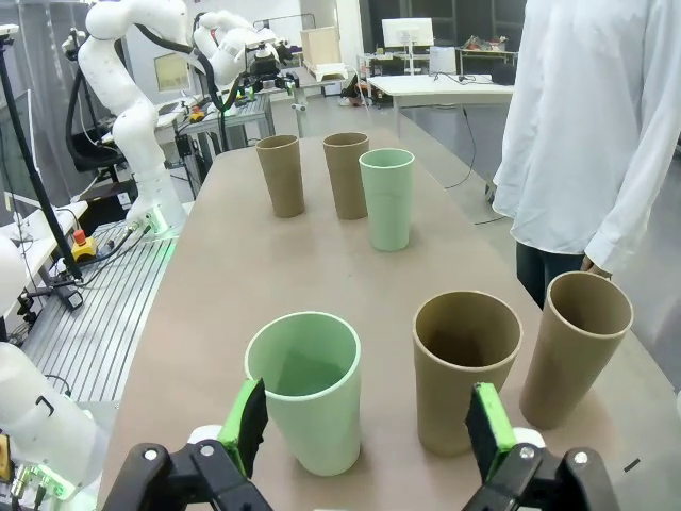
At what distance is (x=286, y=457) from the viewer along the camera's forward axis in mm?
369

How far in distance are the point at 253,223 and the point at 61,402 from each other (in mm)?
522

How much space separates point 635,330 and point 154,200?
213.9 cm

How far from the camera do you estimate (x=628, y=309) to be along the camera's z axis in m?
0.270

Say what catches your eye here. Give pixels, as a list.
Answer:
- pale green cup [305,389]

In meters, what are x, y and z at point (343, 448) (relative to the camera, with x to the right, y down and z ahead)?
(0.002, 0.161, 0.315)

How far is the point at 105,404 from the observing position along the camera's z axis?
23.26 inches

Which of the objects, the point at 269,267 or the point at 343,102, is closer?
the point at 269,267

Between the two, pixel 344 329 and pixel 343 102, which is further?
pixel 343 102

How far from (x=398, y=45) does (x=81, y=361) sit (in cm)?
541.6

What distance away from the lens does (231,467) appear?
3.23 inches

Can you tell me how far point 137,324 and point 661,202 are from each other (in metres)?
3.564

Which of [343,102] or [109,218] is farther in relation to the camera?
[343,102]

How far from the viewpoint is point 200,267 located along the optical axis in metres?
0.681

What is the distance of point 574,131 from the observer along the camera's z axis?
0.610m

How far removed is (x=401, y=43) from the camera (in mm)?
4710

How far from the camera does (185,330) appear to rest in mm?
547

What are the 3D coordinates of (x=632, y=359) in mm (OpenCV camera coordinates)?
(1340, 423, 1361)
